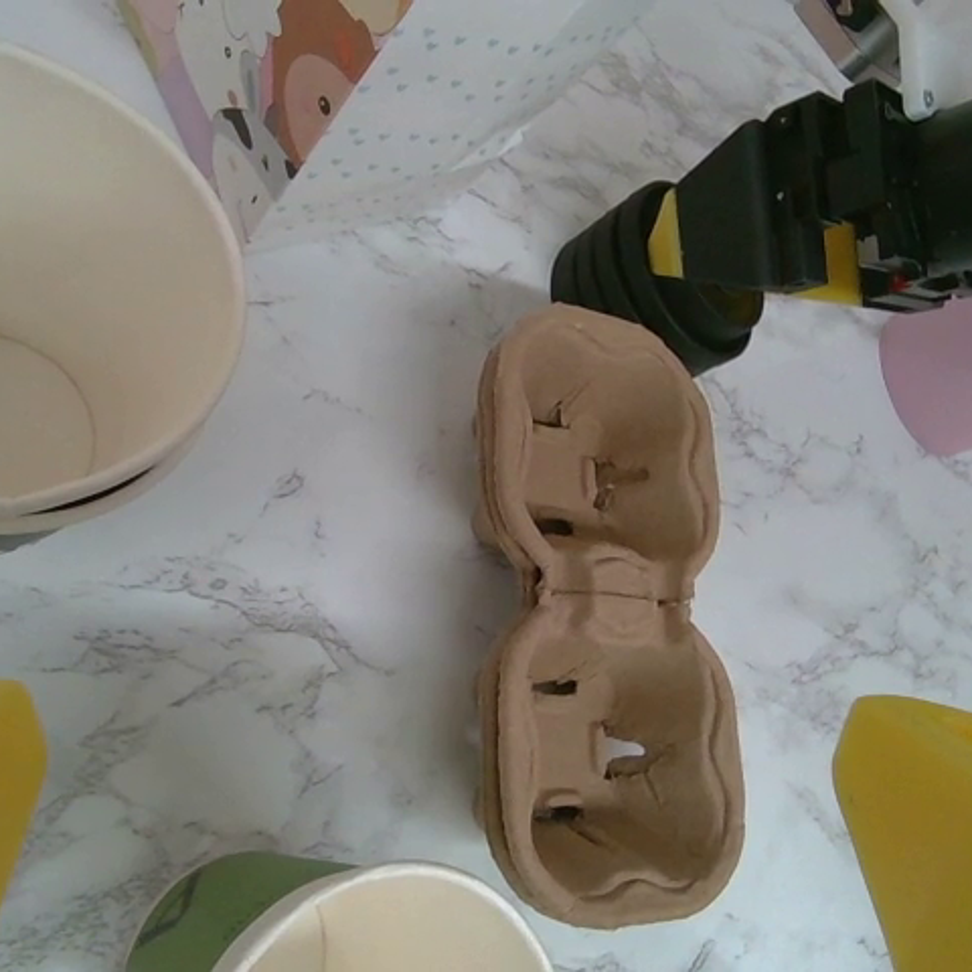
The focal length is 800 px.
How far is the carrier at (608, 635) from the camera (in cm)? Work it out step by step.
True size ≈ 21.3 cm
Edges: (602, 317), (615, 929)
Apparent size = sqrt((615 - 602)^2 + (929 - 317)^2) = 612 px
Depth = focal length * true size / apparent size = 800 * 21.3 / 612 = 27.8 cm
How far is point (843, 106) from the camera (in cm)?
27.0
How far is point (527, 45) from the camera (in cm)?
23.4
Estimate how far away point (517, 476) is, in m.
0.272
